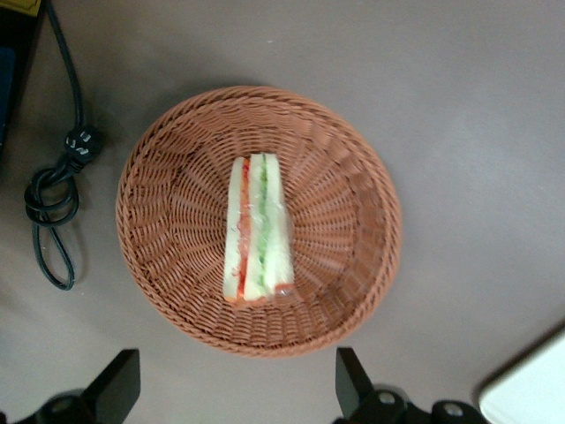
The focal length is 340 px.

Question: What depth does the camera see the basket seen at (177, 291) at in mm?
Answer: ~402 millimeters.

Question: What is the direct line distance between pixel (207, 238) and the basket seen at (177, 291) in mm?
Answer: ~73 millimeters.

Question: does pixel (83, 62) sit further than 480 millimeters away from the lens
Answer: No.

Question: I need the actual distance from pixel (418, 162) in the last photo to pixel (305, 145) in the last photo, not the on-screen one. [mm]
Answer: ~119 millimeters.

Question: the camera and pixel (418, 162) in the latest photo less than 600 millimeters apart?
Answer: Yes.

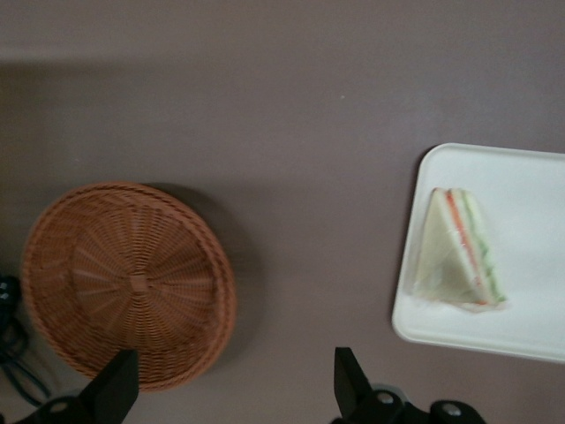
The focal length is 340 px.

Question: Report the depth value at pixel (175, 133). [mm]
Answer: ~454 millimeters.

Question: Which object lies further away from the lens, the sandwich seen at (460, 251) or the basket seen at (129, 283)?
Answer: The basket.

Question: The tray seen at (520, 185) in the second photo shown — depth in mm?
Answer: ~424 millimeters.

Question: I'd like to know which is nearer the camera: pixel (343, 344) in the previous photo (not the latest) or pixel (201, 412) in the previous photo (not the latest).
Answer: Pixel (343, 344) in the previous photo (not the latest).

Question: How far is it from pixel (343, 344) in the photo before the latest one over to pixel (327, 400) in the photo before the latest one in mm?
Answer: ~99 millimeters.

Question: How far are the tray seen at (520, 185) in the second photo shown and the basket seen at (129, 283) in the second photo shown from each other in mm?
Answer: ~535 millimeters.

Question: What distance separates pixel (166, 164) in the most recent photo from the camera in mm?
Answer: ~462 millimeters.

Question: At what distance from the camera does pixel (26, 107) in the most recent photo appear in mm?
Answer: ~467 millimeters.

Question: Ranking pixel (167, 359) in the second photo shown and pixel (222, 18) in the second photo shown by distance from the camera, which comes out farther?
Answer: Pixel (167, 359) in the second photo shown.

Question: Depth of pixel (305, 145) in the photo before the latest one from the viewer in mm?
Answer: ~356 millimeters.

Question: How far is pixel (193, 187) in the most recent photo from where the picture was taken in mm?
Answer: ~465 millimeters.

